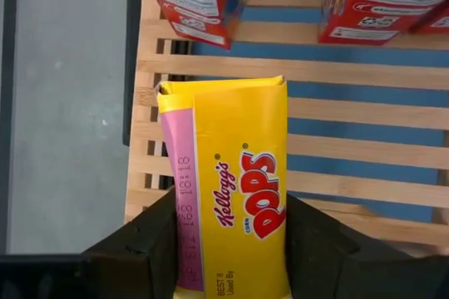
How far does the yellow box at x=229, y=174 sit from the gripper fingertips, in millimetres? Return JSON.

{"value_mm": 33}

